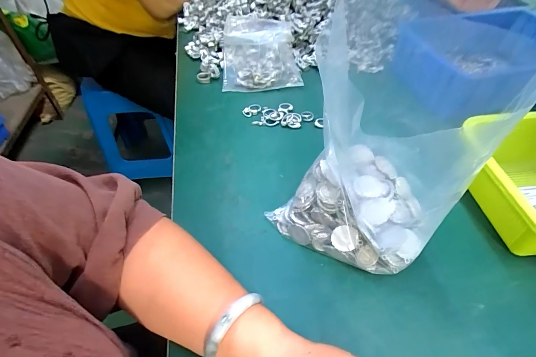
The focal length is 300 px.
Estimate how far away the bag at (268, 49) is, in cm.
54.6
